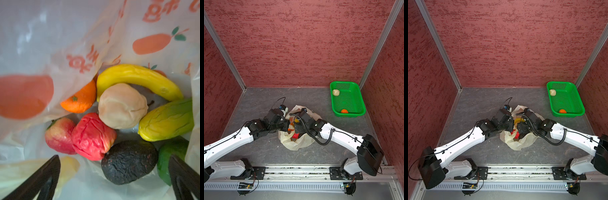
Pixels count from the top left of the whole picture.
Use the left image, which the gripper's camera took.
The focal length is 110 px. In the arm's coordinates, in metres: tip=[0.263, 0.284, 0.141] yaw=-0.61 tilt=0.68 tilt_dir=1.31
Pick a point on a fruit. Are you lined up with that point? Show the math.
Fruit: at (122, 105)
Going straight down, the gripper lands at: (126, 139)
Offset right in the image ≈ -0.001 m
Offset up in the image ≈ 0.050 m
Image right, in the arm's axes = (cos(yaw), sin(yaw)) = (cos(-0.61), sin(-0.61)) = (0.820, -0.573)
Image up, in the arm's axes = (-sin(yaw), cos(yaw)) = (0.573, 0.820)
Move = offset right × image right + offset up × image up = -0.001 × (0.820, -0.573) + 0.050 × (0.573, 0.820) = (0.028, 0.042) m
Target = tip + move = (0.263, 0.284) + (0.028, 0.042) = (0.291, 0.326) m
Distance to move = √(0.028² + 0.042²) = 0.050 m
Lined up (within 0.02 m)? 0.050 ≥ 0.02, so no
